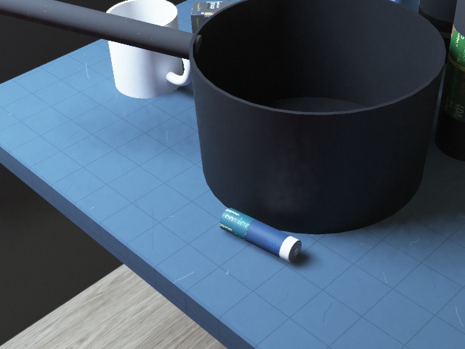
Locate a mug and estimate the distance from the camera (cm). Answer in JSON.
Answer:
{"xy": [145, 65], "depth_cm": 70.5}

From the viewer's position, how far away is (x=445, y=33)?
737 mm

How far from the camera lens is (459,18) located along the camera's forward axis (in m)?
0.566

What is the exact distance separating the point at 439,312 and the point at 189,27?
478mm

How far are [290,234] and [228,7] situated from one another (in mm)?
206

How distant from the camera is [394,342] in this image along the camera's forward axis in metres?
0.482

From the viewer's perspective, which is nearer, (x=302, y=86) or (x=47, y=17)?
(x=47, y=17)

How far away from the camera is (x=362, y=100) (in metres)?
0.692

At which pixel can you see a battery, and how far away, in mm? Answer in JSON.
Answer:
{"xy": [260, 235], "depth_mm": 544}

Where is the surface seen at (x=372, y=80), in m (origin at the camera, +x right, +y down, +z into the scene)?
(0.131, -0.088, 0.673)

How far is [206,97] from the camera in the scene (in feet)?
1.770

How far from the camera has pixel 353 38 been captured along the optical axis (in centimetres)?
66.0

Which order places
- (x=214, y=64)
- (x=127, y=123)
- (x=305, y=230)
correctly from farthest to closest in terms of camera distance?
1. (x=127, y=123)
2. (x=214, y=64)
3. (x=305, y=230)

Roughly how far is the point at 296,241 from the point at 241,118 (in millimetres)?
100

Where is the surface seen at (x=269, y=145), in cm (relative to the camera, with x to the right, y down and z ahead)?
(2.6, -2.1, 51.9)

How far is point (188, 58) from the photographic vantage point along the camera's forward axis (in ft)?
1.941

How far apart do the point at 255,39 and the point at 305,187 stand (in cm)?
18.6

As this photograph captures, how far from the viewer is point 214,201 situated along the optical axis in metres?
0.601

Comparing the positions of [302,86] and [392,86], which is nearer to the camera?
[392,86]
